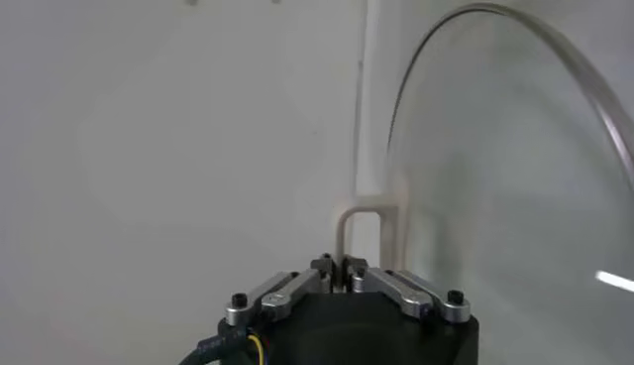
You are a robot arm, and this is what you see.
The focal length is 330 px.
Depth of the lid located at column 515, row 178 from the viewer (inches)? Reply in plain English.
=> It's 6.8 inches away.
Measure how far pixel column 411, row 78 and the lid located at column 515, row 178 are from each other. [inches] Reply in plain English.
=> I get 6.7 inches.
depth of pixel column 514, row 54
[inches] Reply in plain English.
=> Maybe 6.9 inches.
